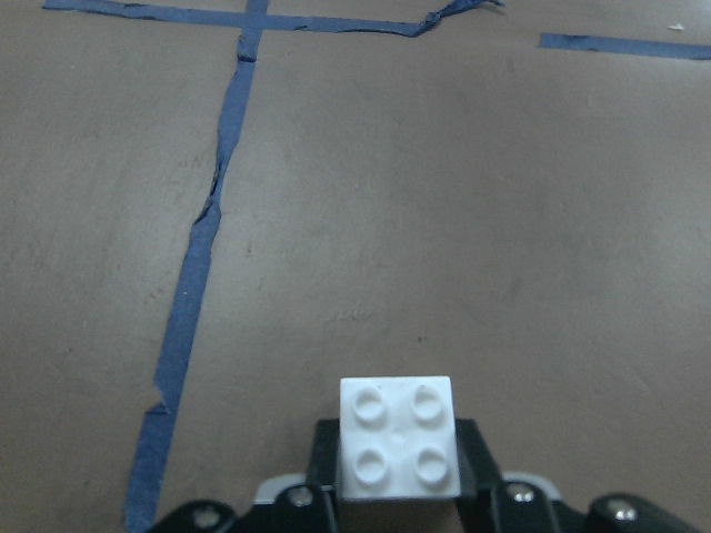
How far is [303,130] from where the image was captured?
21.7cm

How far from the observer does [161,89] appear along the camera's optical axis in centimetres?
22.5

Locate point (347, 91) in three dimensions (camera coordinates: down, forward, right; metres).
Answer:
(-0.076, 0.227, -0.007)

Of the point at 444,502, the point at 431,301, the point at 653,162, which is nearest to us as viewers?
the point at 444,502

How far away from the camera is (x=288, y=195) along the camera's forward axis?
0.202 meters

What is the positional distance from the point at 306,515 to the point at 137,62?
21.1 centimetres

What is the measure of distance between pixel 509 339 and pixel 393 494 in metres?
0.070

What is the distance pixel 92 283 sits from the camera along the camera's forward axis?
18.3cm

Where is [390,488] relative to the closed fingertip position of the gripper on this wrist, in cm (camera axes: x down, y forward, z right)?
(-0.1, -2.6, -0.3)

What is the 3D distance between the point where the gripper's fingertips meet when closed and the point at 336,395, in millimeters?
27

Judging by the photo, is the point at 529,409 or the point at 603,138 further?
the point at 603,138

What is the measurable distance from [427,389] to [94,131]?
0.566 ft

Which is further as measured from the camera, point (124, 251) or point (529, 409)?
point (124, 251)

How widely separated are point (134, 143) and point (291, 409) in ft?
0.420

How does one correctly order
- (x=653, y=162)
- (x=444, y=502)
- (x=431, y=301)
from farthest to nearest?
(x=653, y=162) → (x=431, y=301) → (x=444, y=502)

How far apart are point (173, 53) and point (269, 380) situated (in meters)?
0.160

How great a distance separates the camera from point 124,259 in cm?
18.8

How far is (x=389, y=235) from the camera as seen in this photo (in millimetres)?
195

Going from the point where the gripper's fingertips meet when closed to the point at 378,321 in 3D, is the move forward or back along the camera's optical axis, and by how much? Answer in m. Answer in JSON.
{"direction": "forward", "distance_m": 0.020}

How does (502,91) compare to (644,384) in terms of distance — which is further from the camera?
(502,91)

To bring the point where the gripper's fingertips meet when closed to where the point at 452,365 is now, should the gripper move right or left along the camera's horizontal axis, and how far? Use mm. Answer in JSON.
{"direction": "right", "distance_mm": 20}

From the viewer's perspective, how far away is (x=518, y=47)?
0.243 meters

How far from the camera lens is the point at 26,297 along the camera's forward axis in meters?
0.180

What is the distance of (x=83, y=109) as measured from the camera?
0.219 metres

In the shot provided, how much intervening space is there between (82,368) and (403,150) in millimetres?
143

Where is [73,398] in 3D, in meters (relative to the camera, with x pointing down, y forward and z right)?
(0.044, 0.165, -0.093)

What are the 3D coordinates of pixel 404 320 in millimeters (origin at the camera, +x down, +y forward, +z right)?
(20, 180, 15)
